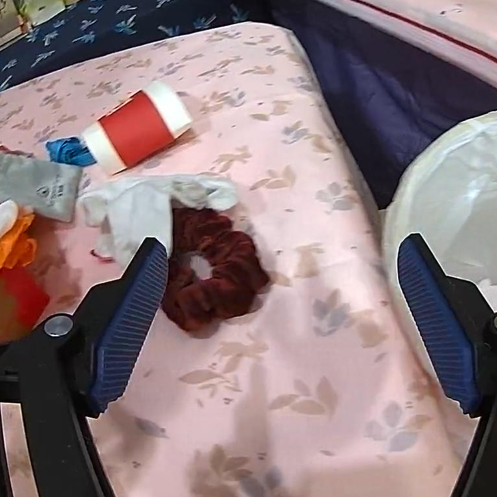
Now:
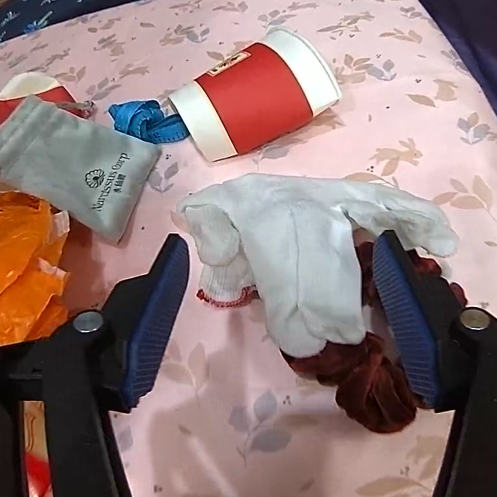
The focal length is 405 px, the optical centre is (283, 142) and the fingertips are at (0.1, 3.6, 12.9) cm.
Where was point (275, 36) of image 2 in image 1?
[151, 84]
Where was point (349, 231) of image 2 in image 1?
[167, 198]
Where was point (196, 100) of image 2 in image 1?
[96, 133]
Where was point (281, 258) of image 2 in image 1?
[128, 219]
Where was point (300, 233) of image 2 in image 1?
[138, 203]
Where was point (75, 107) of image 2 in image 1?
[18, 152]
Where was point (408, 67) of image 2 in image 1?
[256, 94]
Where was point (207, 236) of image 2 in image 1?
[91, 211]
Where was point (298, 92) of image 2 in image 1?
[160, 122]
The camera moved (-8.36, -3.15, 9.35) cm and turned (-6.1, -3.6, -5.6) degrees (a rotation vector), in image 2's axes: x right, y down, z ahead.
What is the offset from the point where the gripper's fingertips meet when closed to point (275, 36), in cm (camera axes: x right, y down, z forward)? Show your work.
Same point in image 1: (151, 84)
Lens distortion: too large to triangulate
Estimated depth ~ 24.7 cm
Right of the camera ~ -0.5 cm
Down from the camera ~ -6.7 cm
Offset = (right, down, depth) - fingertips = (-0.5, -6.7, 24.7) - (0.1, 3.6, 12.9) = (-0.6, -10.3, 11.8) cm
Between the fingers? no
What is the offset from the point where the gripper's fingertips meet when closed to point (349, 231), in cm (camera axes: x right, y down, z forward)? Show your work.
Same point in image 1: (167, 198)
Lens distortion: small
With the camera's turn undone = (167, 198) rotated by (6.1, 3.6, 5.6) degrees = (192, 144)
Parallax in x = 192 - 349 = -157 px
Pixels from centre = 192 - 283 = -91 px
Depth = (focal length * move right - pixels from centre * move ahead) / parallax = (405 * (-8.36) - (-91) * 9.35) / (-157) = (-3385.8 - (-850.85)) / (-157) = -2534.95 / (-157) = 16.1 cm
Right of the camera = (x - centre x) * depth / focal length = (349 - 283) * 16.1 / 405 = 2.6 cm
Down from the camera = (y - centre y) * depth / focal length = (231 - 142) * 16.1 / 405 = 3.5 cm
Offset = (right, down, depth) - fingertips = (2.6, 3.5, 16.1) - (0.1, 3.6, 12.9) = (2.5, -0.1, 3.2) cm
Between the fingers? no
